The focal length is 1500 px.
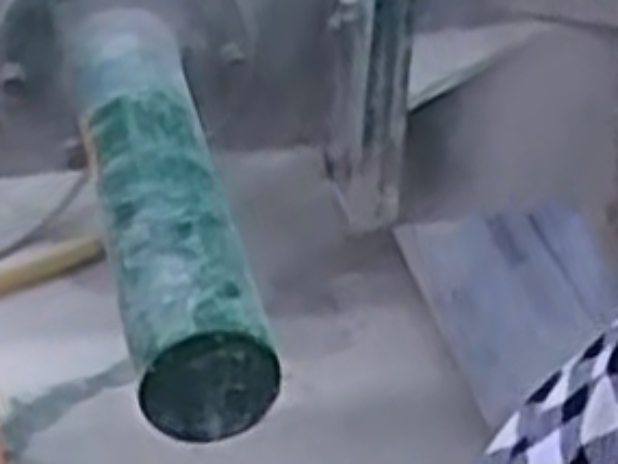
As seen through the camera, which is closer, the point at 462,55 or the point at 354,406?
the point at 462,55

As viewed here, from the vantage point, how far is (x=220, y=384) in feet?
2.938

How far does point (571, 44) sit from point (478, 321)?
0.462 metres

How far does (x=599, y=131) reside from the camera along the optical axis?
1419 millimetres

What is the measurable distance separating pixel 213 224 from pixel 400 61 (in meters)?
0.280

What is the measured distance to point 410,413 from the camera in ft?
6.042

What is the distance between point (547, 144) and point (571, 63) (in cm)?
7.9

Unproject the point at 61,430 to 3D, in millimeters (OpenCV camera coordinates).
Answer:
(-294, 236, 1768)

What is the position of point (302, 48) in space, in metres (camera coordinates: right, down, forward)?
(-0.006, -0.155, 1.275)

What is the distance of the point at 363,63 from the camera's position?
3.926ft

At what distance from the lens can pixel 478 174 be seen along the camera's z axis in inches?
53.04

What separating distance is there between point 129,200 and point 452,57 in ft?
1.249

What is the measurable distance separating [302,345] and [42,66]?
2.584 feet

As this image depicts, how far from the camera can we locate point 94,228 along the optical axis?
2.080 metres

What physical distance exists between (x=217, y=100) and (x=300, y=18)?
9.7cm

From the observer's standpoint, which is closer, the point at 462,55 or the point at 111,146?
the point at 111,146

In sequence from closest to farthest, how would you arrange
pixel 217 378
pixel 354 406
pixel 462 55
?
pixel 217 378 → pixel 462 55 → pixel 354 406

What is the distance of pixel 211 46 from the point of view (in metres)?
1.229

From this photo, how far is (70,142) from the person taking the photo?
4.220ft

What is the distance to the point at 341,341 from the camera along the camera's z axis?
1.931 metres

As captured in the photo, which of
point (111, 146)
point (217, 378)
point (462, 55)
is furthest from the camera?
point (462, 55)

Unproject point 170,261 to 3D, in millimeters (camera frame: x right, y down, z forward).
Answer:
(-87, 18, 934)
